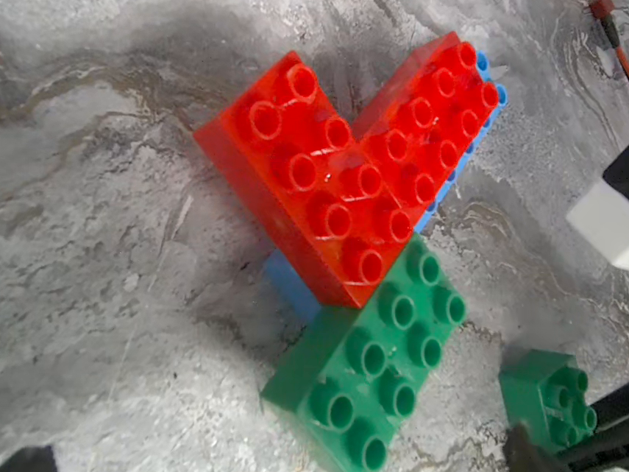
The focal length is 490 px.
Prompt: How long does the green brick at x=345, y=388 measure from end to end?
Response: 0.063 meters

